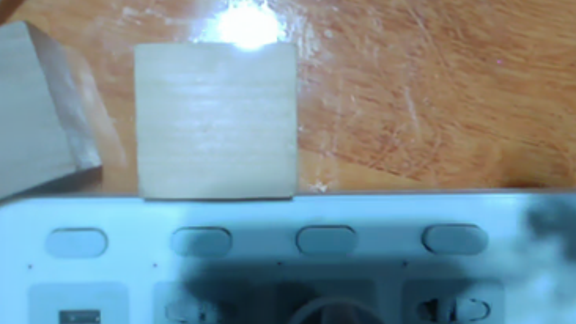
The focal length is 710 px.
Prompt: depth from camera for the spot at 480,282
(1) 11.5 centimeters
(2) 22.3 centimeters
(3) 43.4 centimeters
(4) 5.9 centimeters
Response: (2) 22.3 centimeters

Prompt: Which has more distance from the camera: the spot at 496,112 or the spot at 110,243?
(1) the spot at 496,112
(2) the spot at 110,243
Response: (1) the spot at 496,112

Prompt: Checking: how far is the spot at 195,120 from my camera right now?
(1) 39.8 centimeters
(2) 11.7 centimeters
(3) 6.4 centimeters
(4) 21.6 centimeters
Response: (4) 21.6 centimeters

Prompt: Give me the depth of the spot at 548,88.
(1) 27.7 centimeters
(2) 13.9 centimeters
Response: (1) 27.7 centimeters

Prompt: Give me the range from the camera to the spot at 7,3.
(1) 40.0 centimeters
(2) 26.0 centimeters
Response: (2) 26.0 centimeters

